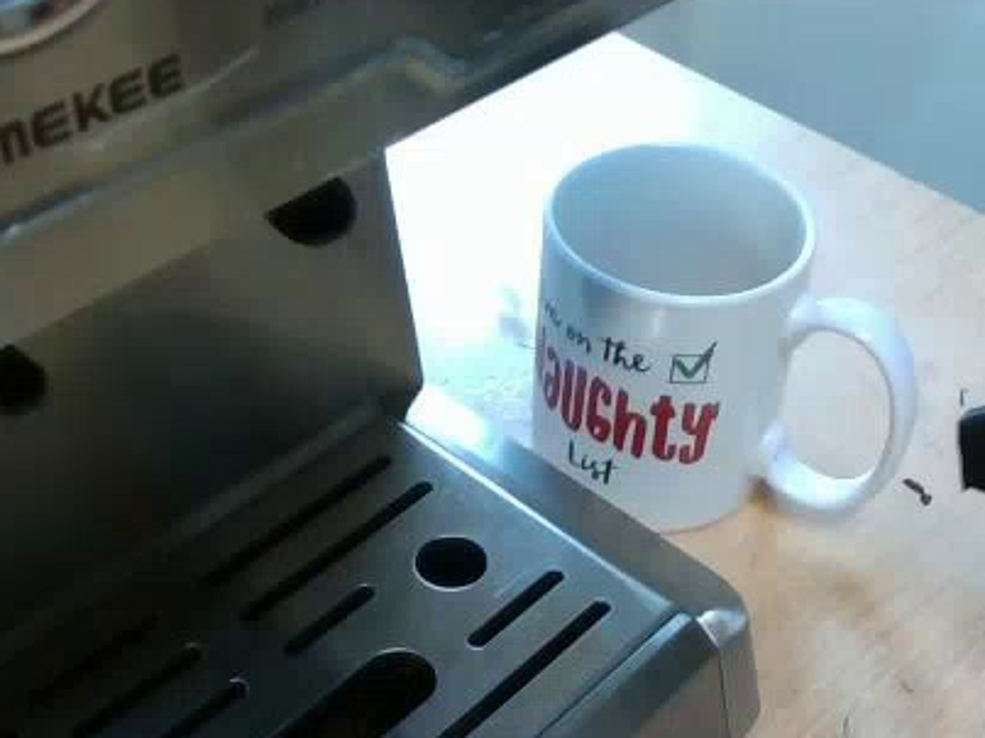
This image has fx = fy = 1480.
need width of the mug seen at (663, 333)
(in mm) Leave out the unit.

108

Can you see whether the mug seen at (663, 333) or the steel espresso machine seen at (64, 233) is farther from the camera?

mug

